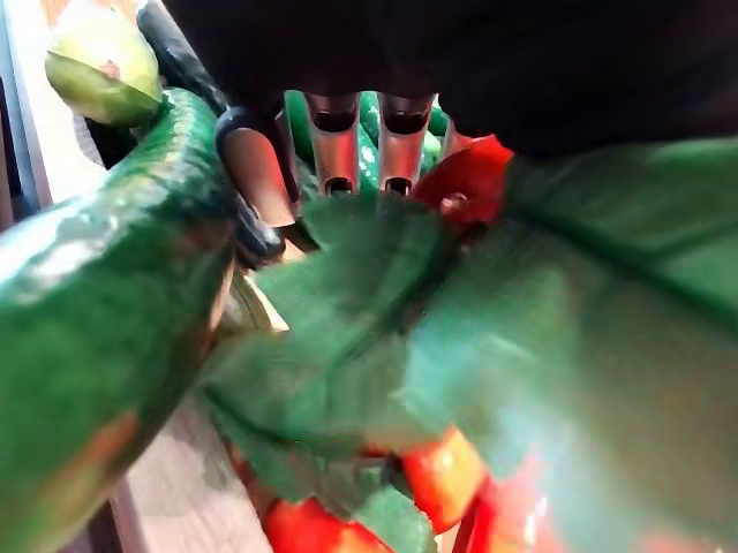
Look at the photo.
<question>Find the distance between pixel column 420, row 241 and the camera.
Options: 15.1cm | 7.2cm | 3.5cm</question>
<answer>7.2cm</answer>
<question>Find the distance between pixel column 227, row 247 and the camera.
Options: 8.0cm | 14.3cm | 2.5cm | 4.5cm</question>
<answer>8.0cm</answer>
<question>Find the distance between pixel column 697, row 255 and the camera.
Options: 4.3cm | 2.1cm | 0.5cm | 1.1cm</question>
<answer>4.3cm</answer>
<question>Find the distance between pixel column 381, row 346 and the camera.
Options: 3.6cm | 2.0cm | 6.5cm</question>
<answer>6.5cm</answer>
